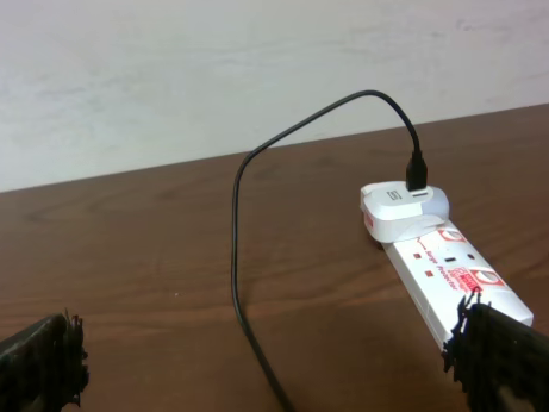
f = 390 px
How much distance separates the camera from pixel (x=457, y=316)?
Around 10 inches
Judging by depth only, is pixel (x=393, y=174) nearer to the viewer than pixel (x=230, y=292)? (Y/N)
N
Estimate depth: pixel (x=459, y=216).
Around 16 inches
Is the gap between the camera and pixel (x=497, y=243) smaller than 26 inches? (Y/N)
Y
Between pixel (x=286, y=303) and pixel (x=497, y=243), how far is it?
Around 8 inches
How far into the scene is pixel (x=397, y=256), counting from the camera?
Around 13 inches
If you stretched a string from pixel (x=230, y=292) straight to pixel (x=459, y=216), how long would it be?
Around 10 inches
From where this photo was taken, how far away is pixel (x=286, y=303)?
Around 13 inches
